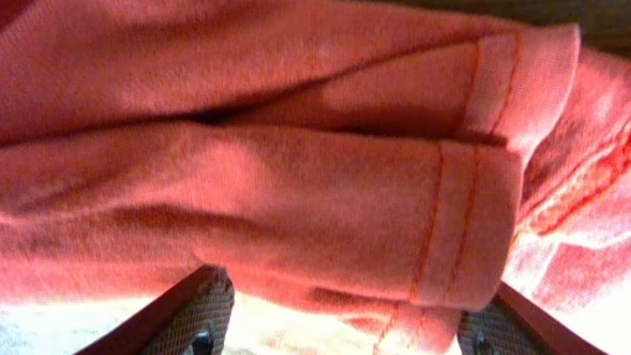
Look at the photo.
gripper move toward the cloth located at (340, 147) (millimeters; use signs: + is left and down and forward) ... (0, -41, -10)
